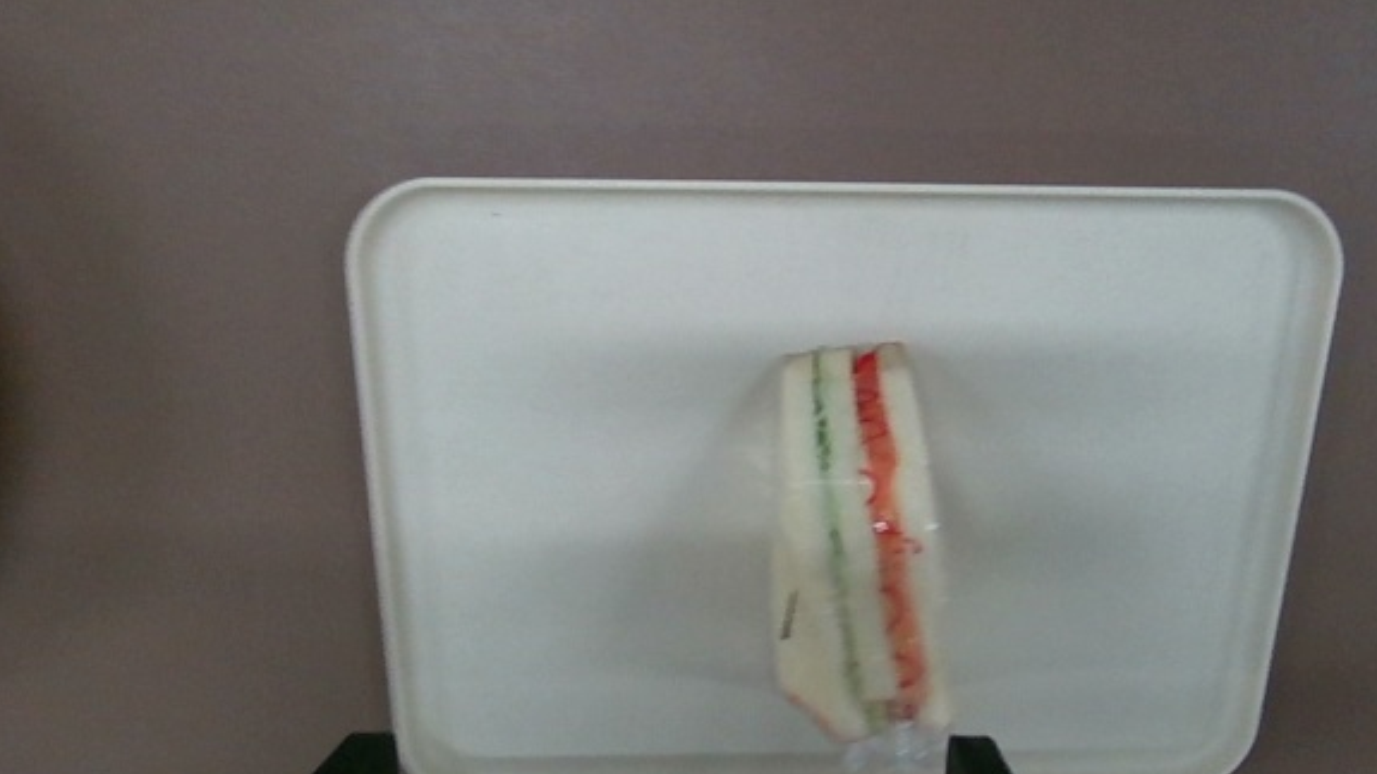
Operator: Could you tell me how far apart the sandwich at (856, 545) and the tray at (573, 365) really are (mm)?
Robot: 131mm.
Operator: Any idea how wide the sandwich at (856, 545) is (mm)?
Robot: 62mm.
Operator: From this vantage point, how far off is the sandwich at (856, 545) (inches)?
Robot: 12.7in.
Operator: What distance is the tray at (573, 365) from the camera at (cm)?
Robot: 36.4cm.
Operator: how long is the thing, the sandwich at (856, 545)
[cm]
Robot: 15.2cm.
